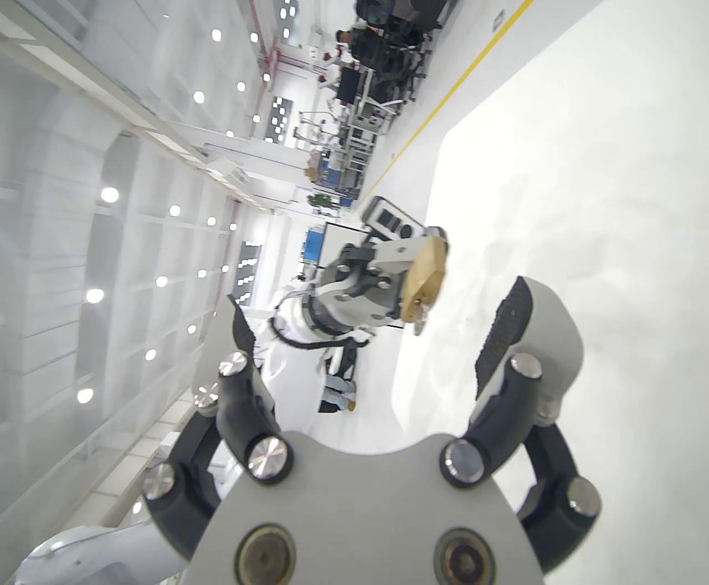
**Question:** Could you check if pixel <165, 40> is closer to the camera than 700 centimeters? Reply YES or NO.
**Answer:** YES.

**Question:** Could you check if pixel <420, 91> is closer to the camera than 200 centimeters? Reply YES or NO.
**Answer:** NO.

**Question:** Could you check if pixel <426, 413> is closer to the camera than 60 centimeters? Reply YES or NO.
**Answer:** YES.

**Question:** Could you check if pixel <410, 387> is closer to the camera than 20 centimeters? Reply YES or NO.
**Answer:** NO.

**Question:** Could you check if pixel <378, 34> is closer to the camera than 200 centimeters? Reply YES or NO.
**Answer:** NO.

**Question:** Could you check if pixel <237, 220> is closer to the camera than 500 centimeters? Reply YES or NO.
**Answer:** NO.

